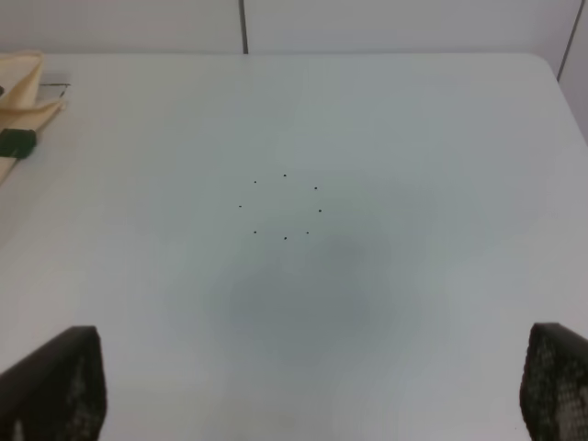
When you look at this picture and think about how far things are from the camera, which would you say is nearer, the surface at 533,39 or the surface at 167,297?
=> the surface at 167,297
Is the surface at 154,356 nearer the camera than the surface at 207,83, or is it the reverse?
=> the surface at 154,356
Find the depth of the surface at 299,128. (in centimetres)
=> 60.4 cm
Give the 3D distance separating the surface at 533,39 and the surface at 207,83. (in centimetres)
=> 40.8 cm
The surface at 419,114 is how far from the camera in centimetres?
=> 62.2 cm
